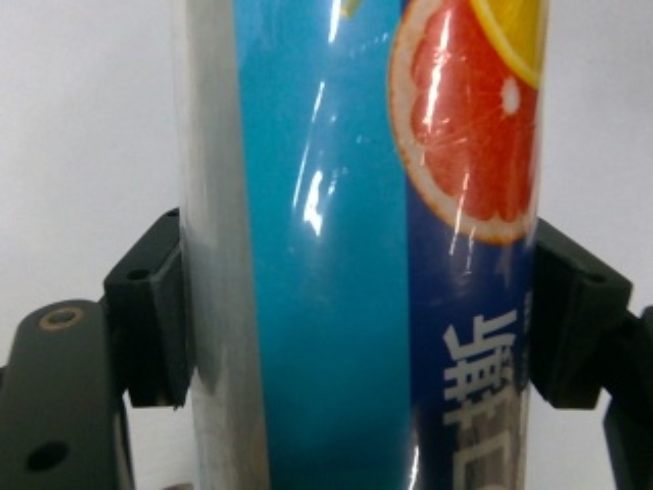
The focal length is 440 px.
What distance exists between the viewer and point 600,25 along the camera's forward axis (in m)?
0.197

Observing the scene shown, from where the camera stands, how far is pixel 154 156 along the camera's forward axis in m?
0.181

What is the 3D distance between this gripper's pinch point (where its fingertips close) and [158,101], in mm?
123

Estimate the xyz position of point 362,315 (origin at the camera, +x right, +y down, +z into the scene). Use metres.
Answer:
(0.005, 0.010, 0.062)

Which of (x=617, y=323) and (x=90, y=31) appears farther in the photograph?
(x=90, y=31)

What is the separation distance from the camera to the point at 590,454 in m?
0.182

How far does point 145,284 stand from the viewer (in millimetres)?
73

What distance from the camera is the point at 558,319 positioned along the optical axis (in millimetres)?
79

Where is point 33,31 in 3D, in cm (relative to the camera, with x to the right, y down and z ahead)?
(-12.2, -8.9, 18.1)

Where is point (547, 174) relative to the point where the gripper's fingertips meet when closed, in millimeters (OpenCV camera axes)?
(86, -32, 76)

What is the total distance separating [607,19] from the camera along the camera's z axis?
198mm

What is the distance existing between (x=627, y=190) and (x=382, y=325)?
0.178 metres

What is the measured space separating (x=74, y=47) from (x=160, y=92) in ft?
0.132

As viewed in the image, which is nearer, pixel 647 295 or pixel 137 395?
pixel 137 395

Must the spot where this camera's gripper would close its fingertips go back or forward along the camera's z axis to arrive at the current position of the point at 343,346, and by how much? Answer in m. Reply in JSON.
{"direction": "back", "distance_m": 0.049}

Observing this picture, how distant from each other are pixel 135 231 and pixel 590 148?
0.194 metres

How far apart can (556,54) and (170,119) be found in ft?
0.554

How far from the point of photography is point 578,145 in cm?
19.0

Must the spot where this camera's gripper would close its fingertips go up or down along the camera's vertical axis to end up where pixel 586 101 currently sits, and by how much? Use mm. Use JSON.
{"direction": "up", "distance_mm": 64}

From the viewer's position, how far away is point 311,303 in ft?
0.202

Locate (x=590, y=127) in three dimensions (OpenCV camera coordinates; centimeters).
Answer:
(11.4, -5.0, 19.2)

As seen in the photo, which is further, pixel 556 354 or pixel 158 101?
pixel 158 101

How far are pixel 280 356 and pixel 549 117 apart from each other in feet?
0.584

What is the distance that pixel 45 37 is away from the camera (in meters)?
0.181
